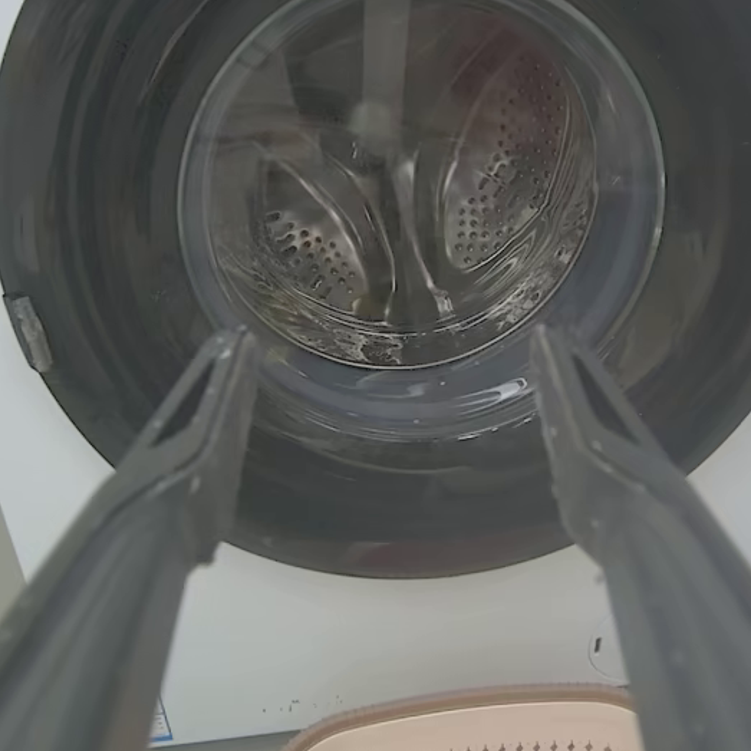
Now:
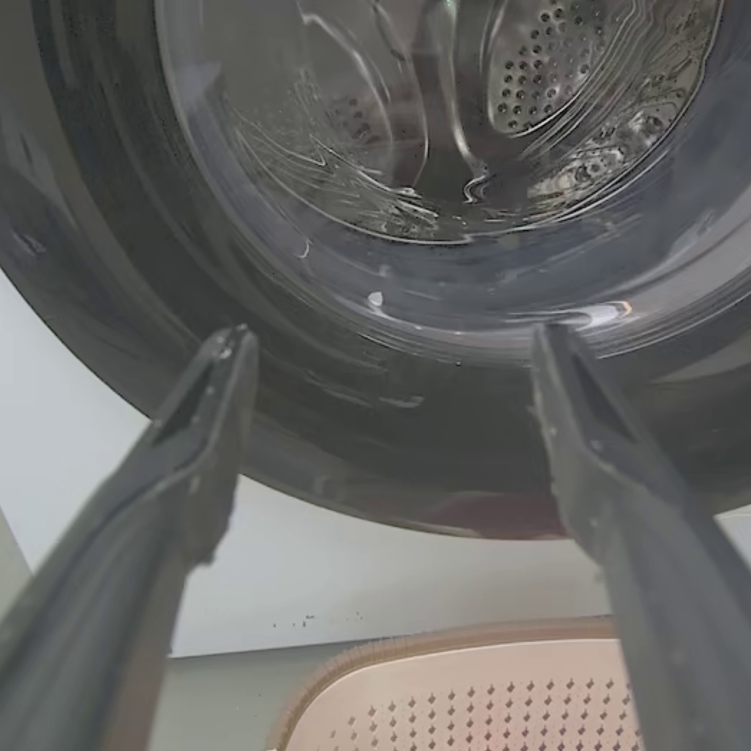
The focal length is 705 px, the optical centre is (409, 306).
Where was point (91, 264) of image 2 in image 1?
[124, 397]
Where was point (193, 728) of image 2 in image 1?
out of view
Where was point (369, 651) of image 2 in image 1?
[343, 717]
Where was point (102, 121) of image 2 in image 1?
[137, 293]
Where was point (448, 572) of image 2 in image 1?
[416, 654]
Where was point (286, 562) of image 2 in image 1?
[274, 647]
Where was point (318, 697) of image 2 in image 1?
out of view
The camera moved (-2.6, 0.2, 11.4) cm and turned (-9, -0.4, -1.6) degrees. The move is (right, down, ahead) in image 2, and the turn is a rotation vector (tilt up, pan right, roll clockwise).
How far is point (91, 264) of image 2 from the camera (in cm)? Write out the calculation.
Same point in image 1: (124, 397)
Lens distortion: small
Corrected for the turn = (124, 397) rotated by (9, 0.4, 1.6) degrees = (131, 278)
Disparity in x = 131 - 91 = 40 px
Pixels from centre = 131 - 409 = -278 px
Depth = (focal length * move right - pixels from centre * move ahead) / disparity = (705 * (-2.6) - (-278) * 11.4) / 40 = (-1833 - (-3169.2)) / 40 = 1336.2 / 40 = 33.4 cm
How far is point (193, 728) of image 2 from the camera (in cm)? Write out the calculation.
Same point in image 1: out of view, so can't triangulate
Depth: about 53.2 cm
